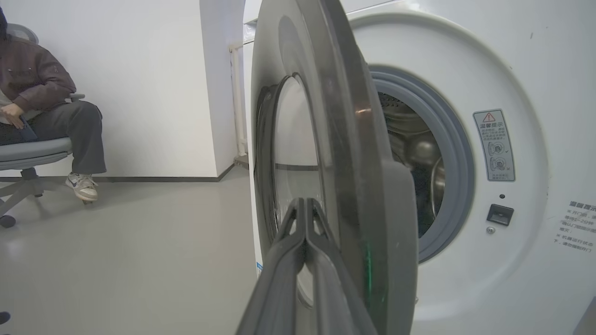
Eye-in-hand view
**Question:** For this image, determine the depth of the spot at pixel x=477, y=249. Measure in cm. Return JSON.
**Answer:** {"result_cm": 25.6}

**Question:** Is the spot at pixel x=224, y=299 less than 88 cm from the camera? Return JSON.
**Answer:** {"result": true}

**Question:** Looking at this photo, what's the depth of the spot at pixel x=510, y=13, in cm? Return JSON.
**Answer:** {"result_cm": 18.8}

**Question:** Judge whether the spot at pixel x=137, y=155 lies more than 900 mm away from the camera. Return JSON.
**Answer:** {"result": true}

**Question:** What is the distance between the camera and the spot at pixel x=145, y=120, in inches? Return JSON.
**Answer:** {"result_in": 60.2}

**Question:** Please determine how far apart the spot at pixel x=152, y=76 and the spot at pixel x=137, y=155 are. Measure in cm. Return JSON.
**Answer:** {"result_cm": 55.7}

